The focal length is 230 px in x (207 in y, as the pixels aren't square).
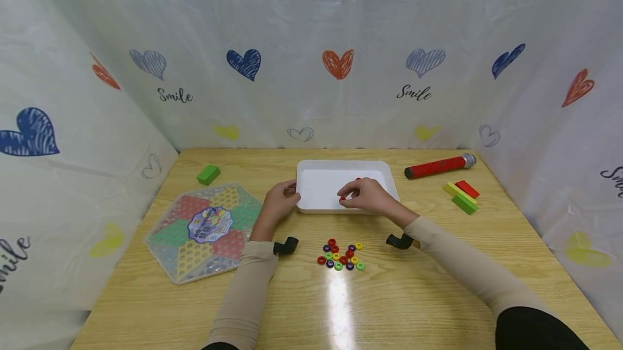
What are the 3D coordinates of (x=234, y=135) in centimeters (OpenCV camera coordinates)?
(-24.8, -13.7, 71.0)

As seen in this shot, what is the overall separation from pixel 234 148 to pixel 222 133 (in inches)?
3.21

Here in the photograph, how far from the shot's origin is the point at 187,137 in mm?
698

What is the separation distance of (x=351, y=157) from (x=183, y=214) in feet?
1.693

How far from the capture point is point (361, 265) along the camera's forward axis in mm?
501

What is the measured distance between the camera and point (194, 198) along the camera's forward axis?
60.1 cm

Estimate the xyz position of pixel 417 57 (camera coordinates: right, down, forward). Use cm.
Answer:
(23.5, -29.6, 51.4)

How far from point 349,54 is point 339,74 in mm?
56

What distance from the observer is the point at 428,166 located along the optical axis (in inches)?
27.10

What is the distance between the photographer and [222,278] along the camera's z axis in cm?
47.9

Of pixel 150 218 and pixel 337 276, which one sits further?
pixel 150 218

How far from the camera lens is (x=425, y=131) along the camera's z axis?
715 millimetres

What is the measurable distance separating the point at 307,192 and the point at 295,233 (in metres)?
0.122

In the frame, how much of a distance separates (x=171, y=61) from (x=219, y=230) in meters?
0.433

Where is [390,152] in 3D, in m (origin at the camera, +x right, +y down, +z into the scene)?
(0.261, -0.087, 0.772)

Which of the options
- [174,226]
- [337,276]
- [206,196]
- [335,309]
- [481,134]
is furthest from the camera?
[481,134]

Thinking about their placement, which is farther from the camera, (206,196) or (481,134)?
(481,134)

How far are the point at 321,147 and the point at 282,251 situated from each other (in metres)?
0.407

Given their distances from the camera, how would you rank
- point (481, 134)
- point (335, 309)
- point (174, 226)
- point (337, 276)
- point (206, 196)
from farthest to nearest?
point (481, 134), point (206, 196), point (174, 226), point (337, 276), point (335, 309)

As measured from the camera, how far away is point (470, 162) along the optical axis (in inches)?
27.69

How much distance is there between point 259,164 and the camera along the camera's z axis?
721mm

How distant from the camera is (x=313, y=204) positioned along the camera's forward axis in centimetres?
59.5

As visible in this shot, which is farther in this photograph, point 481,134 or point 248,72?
point 481,134
